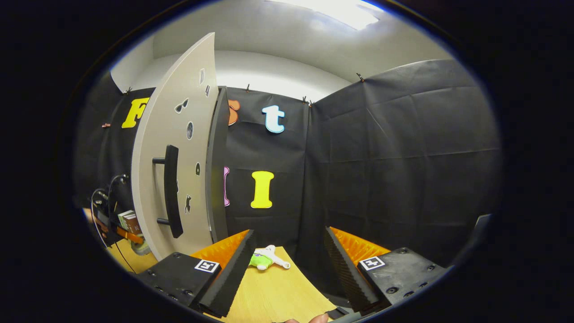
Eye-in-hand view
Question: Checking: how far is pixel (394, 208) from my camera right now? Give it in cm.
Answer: Approximately 52.1 centimeters.

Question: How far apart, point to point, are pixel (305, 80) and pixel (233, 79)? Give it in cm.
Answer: Roughly 76.8 centimeters.

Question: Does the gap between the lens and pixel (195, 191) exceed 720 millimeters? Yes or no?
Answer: no

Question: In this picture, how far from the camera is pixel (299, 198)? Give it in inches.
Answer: Roughly 45.5 inches from the viewpoint.

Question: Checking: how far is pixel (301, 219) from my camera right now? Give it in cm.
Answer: I'd say 115.5 centimeters.

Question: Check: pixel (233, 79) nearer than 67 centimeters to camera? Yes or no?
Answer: no

